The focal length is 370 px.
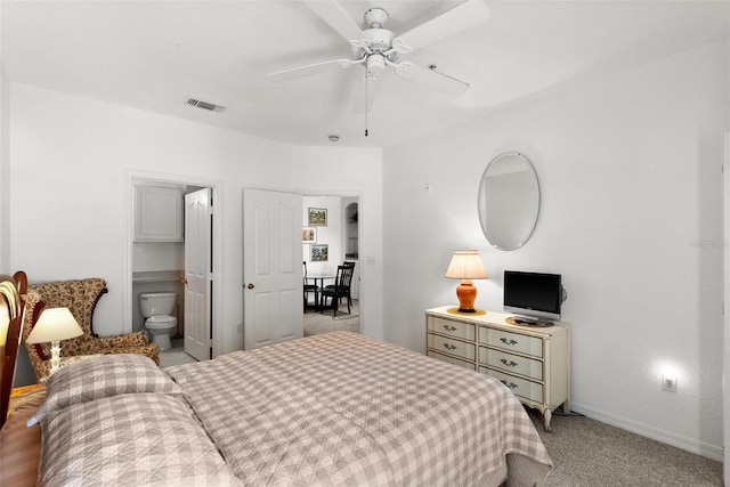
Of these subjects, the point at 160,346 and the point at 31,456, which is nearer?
the point at 31,456

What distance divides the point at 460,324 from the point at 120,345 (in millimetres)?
2785

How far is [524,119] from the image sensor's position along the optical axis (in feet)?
10.5

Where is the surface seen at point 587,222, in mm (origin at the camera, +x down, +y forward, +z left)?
(-156, 2805, -1693)

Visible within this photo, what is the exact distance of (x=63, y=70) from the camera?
8.50 ft

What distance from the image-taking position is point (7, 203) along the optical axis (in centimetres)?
271

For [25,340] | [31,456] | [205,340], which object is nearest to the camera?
[31,456]

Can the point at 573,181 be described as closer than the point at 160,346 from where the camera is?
Yes

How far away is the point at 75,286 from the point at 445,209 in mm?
3363

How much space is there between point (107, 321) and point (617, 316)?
4071 mm

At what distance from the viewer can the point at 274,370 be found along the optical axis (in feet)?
6.47

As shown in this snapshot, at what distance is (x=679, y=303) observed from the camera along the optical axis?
239cm

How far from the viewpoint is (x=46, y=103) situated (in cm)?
290

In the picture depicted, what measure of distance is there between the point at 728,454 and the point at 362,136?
3.76 metres

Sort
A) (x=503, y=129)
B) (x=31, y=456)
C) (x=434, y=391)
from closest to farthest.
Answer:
(x=31, y=456) < (x=434, y=391) < (x=503, y=129)

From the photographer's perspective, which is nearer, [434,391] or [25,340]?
[434,391]

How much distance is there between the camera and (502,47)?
89.7 inches

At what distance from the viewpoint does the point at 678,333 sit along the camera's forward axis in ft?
7.85

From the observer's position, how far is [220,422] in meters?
1.42

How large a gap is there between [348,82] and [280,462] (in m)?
2.51

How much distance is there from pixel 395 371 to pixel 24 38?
2.90 metres

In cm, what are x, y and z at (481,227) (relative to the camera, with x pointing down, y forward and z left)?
(-15, 351, -111)

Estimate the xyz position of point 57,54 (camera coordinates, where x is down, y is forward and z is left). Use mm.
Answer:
(-1220, 2379, 1980)
